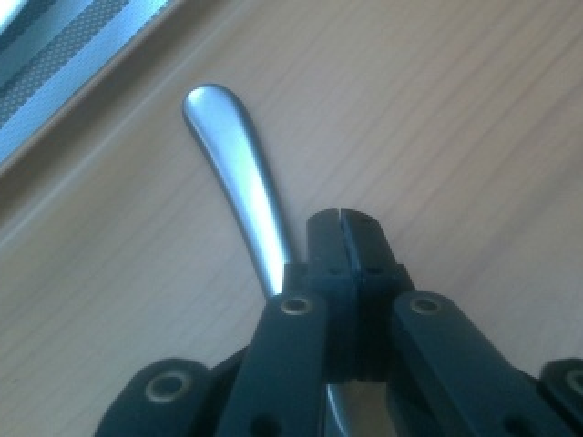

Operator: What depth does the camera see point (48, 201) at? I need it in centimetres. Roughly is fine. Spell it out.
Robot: Twelve centimetres
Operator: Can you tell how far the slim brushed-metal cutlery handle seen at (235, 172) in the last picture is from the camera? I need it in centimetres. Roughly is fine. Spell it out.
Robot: Twelve centimetres
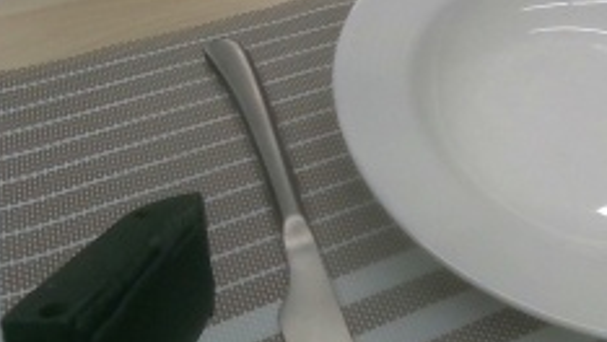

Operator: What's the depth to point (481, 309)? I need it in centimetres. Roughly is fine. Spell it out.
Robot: Nineteen centimetres
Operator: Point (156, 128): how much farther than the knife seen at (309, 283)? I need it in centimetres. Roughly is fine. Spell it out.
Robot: Five centimetres
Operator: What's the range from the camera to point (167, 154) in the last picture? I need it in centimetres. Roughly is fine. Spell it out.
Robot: Twenty-four centimetres
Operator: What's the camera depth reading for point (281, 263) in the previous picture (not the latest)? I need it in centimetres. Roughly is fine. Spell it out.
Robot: Ten centimetres
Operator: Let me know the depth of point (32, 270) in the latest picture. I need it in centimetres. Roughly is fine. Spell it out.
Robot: Twenty-one centimetres
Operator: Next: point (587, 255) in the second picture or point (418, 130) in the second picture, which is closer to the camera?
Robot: Point (587, 255) in the second picture
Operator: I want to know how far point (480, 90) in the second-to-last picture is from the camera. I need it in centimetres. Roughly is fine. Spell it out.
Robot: Thirteen centimetres
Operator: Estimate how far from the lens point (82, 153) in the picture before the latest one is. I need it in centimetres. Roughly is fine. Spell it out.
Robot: Thirteen centimetres
